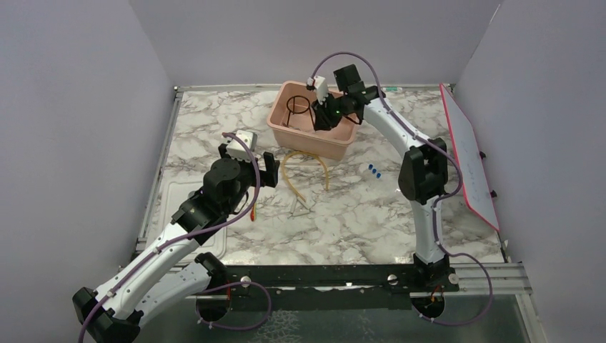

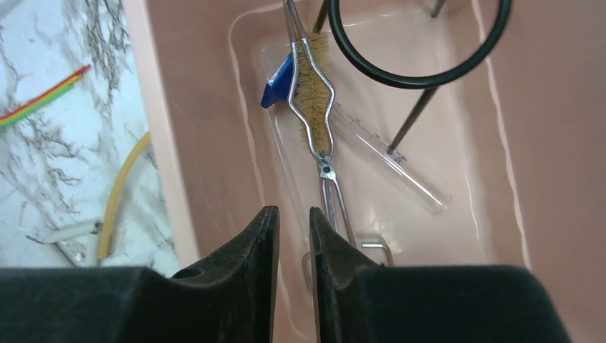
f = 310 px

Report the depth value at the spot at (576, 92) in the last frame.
approx. 15.1 cm
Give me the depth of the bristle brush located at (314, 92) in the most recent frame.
approx. 22.4 cm
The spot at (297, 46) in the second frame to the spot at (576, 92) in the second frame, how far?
approx. 15.8 cm
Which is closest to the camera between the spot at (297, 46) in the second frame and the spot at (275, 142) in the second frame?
the spot at (297, 46) in the second frame
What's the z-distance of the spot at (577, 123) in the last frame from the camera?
approx. 15.4 cm
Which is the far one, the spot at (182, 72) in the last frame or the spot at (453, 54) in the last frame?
the spot at (453, 54) in the last frame
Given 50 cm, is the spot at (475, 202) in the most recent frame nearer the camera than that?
yep
